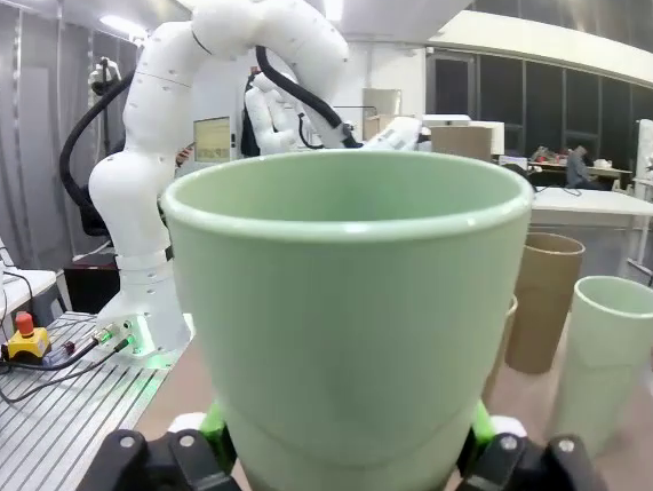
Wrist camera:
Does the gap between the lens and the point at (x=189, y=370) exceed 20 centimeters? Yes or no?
yes

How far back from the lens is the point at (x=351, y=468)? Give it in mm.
73

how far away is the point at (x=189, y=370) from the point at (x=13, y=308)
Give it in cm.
58.3

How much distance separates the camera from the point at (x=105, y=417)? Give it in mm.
573

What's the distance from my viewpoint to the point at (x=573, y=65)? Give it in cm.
514.3

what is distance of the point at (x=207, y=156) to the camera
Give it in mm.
3258

